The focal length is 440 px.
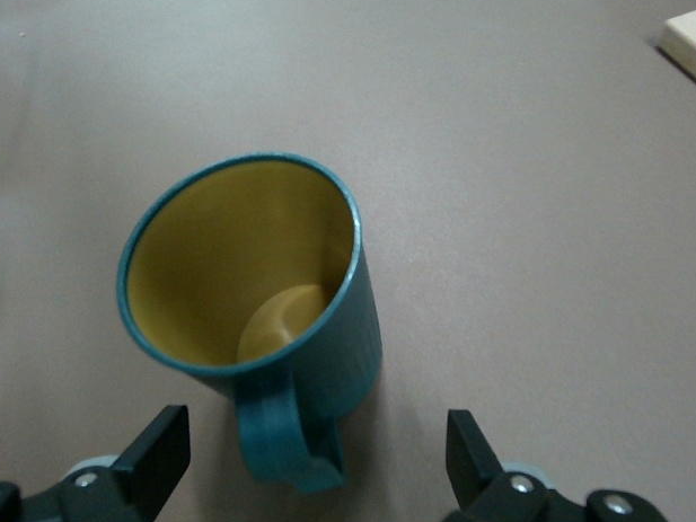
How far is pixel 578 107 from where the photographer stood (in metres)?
0.279

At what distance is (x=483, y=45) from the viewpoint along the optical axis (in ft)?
1.072

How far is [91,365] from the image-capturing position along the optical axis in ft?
0.771

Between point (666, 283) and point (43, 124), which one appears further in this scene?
point (43, 124)

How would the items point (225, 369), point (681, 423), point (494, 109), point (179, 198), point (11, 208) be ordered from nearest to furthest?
point (225, 369)
point (179, 198)
point (681, 423)
point (494, 109)
point (11, 208)

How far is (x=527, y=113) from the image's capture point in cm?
28.3

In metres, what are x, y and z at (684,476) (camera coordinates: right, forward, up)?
(0.130, 0.168, -0.084)

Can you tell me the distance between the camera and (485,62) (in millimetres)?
316

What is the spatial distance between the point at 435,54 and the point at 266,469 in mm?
313

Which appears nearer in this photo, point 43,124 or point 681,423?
point 681,423

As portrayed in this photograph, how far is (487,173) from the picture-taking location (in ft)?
0.859

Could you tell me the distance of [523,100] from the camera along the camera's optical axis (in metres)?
0.289

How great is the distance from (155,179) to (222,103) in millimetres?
83

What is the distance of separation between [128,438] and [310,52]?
0.306 m

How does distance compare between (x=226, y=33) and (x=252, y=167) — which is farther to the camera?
(x=226, y=33)

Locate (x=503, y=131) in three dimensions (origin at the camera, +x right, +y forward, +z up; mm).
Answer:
(99, 278, 82)

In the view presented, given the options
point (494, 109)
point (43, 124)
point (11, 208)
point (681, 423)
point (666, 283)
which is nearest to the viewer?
point (681, 423)

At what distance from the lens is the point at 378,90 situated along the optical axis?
0.318 m

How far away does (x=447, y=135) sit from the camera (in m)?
0.283

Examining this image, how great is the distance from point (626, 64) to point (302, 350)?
30.7 cm

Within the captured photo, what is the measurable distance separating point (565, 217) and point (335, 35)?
24.5 centimetres

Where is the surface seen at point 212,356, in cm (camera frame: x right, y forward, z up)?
(-5.9, 18.9, -4.2)

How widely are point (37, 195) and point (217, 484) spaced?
25.7 cm
